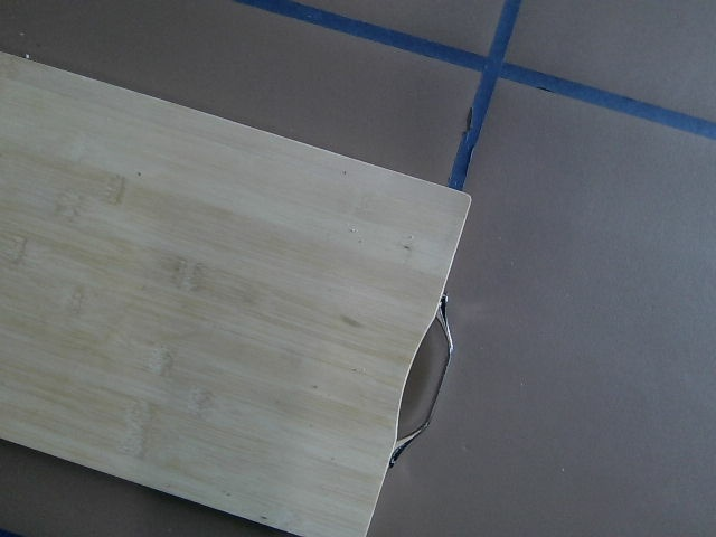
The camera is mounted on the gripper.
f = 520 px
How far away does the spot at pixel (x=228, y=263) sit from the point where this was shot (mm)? It's roughly 334 millimeters from the lens.
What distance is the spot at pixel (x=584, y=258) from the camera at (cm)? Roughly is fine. It's 34 centimeters away.
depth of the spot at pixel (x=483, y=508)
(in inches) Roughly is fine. Approximately 13 inches.
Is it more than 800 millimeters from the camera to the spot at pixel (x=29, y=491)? no
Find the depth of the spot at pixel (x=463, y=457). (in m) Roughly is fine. The camera is 0.34 meters from the spot at pixel (x=463, y=457).
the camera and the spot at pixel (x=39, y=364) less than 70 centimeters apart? yes
